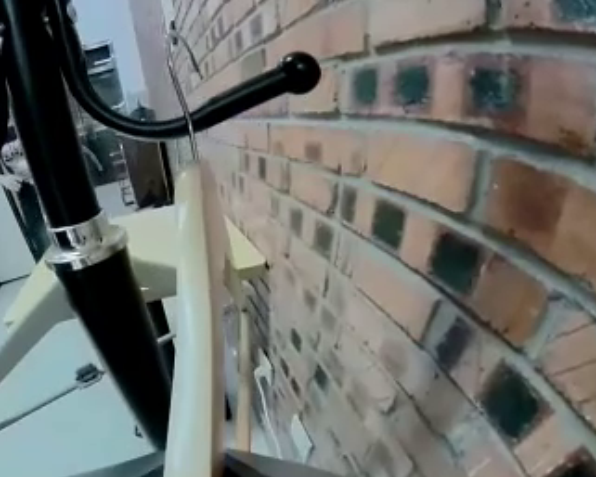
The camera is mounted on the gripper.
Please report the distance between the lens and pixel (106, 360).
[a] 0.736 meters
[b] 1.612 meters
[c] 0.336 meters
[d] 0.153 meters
d
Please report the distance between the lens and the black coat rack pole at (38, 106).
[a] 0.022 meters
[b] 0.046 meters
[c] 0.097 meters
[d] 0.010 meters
c
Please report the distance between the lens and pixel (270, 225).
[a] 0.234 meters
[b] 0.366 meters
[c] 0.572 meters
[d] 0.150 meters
c
